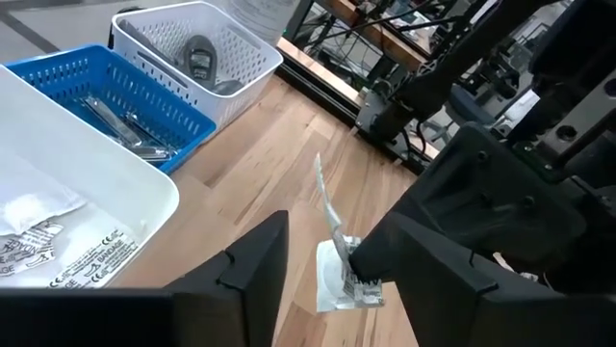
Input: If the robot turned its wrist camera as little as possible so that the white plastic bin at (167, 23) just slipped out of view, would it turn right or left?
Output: right
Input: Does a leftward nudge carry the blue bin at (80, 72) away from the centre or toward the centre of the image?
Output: away from the centre
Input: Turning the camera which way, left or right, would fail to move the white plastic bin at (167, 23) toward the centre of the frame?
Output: right
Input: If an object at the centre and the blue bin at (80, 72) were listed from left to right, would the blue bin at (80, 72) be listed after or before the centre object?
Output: before
